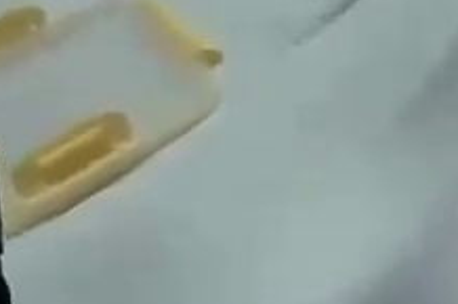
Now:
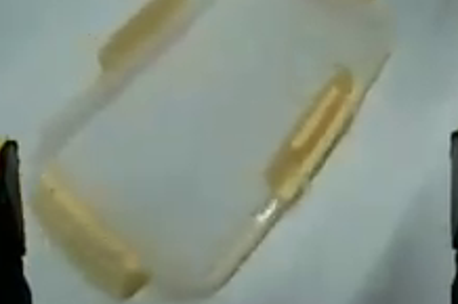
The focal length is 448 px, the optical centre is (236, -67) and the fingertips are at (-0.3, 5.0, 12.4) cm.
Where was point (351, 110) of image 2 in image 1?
[129, 157]
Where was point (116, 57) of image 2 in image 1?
out of view
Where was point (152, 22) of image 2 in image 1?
[0, 33]
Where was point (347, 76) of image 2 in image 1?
[122, 124]
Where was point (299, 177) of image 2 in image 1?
[51, 194]
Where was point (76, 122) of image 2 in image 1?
out of view
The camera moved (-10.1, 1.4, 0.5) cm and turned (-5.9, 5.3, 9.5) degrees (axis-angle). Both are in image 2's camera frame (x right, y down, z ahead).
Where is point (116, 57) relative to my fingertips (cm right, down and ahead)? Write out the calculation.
In image 1: out of view, so can't triangulate
Estimated depth ~ 19.8 cm
Right of the camera ~ -5.6 cm
Down from the camera ~ 5.8 cm
From the fingertips = (right, down, depth) - fingertips = (-5.6, 5.8, 19.8) - (-0.3, 5.0, 12.4) = (-5.3, 0.8, 7.4) cm
Between the fingers? no
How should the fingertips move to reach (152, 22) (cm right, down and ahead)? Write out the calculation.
In image 1: (0, 33)
Lens distortion: too large to triangulate
Estimated depth ~ 21.1 cm
Right of the camera ~ -4.1 cm
Down from the camera ~ 4.3 cm
From the fingertips = (right, down, depth) - fingertips = (-4.1, 4.3, 21.1) - (-0.3, 5.0, 12.4) = (-3.8, -0.7, 8.7) cm
Between the fingers? no
